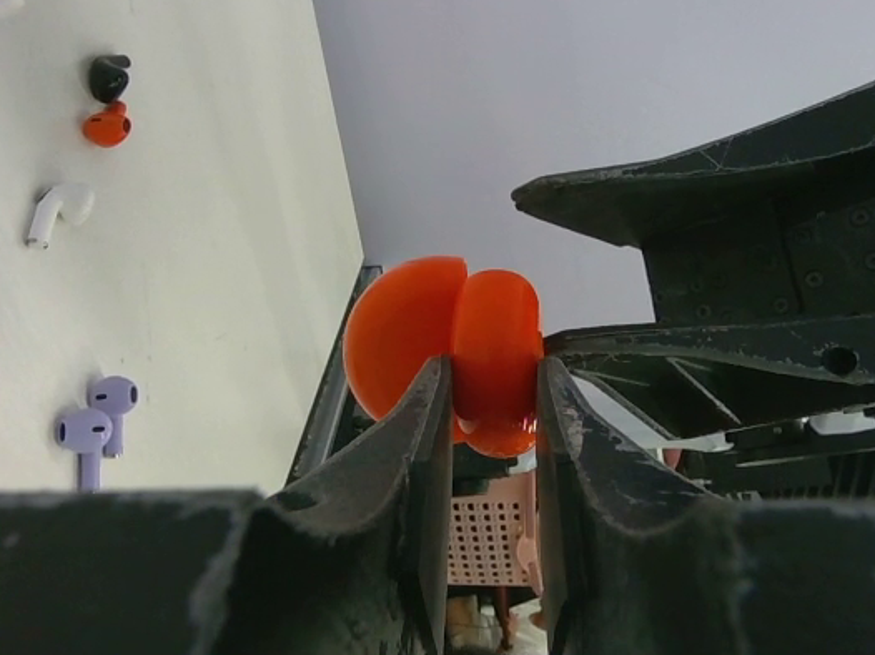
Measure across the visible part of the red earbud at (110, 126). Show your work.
True size ~ 1.8 cm
Endpoints: (86, 140), (127, 117)
Size in pixels = sqrt((127 - 86)**2 + (140 - 117)**2) = 47 px
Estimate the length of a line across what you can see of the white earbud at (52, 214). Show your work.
True size ~ 2.7 cm
Endpoints: (28, 231), (90, 189)
Size in pixels = sqrt((90 - 28)**2 + (231 - 189)**2) = 75 px
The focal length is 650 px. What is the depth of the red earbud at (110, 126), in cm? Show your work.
Distance from the camera = focal length * true size / size in pixels = 650 * 1.8 / 47 = 24.9 cm
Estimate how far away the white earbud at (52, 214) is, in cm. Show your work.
Distance from the camera = focal length * true size / size in pixels = 650 * 2.7 / 75 = 23.4 cm
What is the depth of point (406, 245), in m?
0.83
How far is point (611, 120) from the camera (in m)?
0.76
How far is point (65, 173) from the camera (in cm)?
24.4
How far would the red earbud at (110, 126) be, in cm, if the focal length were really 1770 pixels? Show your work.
Distance from the camera = focal length * true size / size in pixels = 1770 * 1.8 / 47 = 67.8 cm
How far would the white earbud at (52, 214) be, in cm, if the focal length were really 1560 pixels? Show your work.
Distance from the camera = focal length * true size / size in pixels = 1560 * 2.7 / 75 = 56.2 cm
